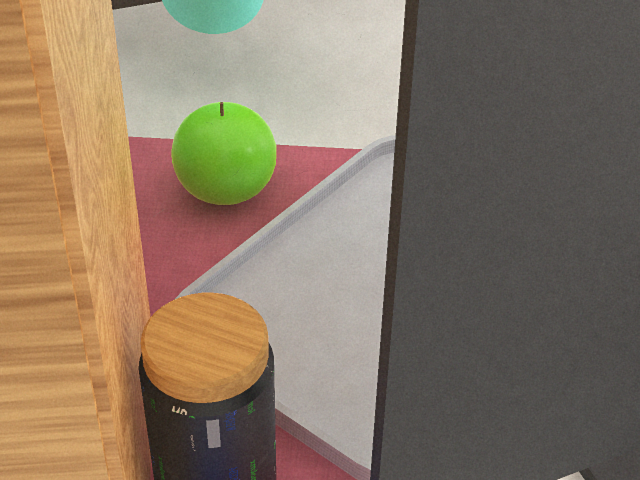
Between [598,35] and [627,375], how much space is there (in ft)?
0.68

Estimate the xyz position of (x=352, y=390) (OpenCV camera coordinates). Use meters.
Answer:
(0.020, 0.091, 0.711)

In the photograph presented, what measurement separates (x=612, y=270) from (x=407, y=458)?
0.12 meters

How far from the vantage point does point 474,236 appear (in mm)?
425

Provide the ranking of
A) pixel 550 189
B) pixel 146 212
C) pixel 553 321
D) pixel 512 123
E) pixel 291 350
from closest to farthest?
pixel 512 123 → pixel 550 189 → pixel 553 321 → pixel 291 350 → pixel 146 212

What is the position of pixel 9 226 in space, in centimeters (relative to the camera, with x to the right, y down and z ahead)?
(-10.5, -0.5, 39.6)

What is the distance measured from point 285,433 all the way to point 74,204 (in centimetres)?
32.6

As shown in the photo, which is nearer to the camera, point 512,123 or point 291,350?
point 512,123

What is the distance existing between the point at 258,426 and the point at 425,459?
0.10 meters

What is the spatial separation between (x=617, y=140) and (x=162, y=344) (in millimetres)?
241

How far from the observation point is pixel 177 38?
3.242ft

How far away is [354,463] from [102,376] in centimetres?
23.8

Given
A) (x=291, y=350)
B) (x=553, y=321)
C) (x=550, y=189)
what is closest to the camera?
(x=550, y=189)

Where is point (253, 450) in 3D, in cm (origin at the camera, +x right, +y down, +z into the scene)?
(-3.3, 10.5, 58.5)

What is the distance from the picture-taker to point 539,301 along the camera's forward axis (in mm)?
469

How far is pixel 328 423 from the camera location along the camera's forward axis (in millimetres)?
693

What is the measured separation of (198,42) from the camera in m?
0.98

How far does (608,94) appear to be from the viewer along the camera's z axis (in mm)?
405

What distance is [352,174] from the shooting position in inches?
33.63

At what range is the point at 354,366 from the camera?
0.72 metres

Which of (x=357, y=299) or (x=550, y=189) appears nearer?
(x=550, y=189)

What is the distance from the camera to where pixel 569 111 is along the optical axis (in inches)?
15.83
